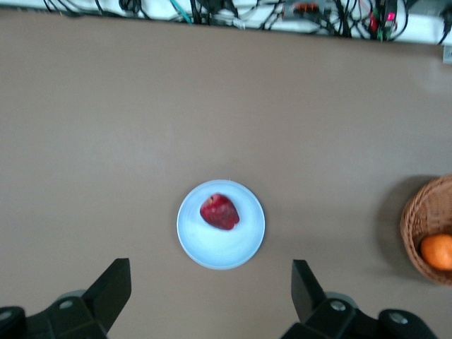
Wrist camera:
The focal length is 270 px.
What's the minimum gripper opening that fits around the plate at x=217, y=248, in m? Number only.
0.201
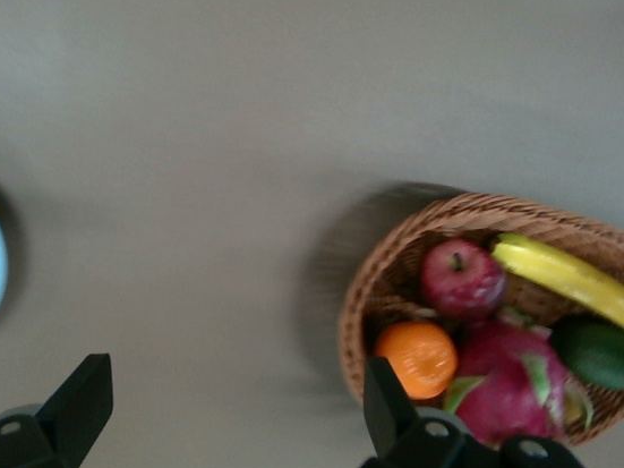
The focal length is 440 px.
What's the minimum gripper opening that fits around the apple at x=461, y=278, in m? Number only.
0.071
